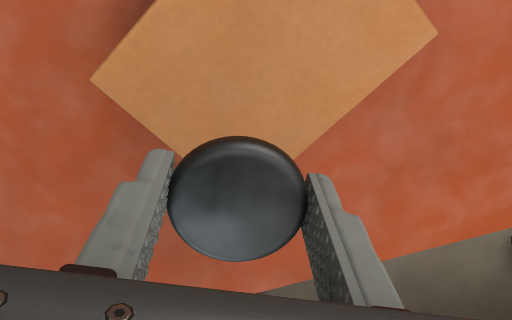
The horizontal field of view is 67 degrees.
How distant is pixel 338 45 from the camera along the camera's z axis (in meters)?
0.231

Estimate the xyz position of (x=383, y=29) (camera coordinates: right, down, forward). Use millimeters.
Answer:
(75, -77, 228)

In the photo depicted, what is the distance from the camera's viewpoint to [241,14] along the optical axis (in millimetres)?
221

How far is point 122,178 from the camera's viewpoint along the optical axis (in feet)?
1.231

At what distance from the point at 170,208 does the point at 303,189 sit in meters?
0.052

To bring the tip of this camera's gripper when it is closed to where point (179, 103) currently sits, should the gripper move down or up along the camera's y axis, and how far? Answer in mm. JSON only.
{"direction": "up", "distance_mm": 45}

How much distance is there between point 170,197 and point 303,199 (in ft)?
0.167

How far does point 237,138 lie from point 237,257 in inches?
2.03

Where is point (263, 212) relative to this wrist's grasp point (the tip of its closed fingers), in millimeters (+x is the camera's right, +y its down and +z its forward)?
(10, 11, -13)

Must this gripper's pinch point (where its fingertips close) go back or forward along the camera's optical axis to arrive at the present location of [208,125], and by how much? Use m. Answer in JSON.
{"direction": "forward", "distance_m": 0.085}

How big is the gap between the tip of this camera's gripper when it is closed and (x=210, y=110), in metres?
0.093

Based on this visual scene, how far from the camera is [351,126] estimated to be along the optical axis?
0.362m

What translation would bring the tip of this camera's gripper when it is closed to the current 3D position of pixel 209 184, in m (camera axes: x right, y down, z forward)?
(-0.010, 0.000, -0.020)

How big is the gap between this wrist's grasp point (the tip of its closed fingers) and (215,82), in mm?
94

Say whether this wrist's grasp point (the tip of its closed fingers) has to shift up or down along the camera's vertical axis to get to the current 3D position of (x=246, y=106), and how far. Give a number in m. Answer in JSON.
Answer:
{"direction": "up", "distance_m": 0.043}

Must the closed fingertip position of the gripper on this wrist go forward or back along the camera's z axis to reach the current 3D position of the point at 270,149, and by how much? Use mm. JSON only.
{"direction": "back", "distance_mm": 23}

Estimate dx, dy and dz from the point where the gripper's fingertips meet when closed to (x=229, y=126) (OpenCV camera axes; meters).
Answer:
(-0.010, -0.031, 0.086)

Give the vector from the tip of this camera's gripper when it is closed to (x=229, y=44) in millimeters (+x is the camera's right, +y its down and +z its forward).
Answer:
(-8, -77, 64)

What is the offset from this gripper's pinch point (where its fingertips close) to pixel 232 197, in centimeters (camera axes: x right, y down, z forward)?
(-0.2, 0.5, -1.7)

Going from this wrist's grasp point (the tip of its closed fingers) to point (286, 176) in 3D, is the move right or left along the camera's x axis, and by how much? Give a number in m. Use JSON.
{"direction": "right", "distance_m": 0.019}
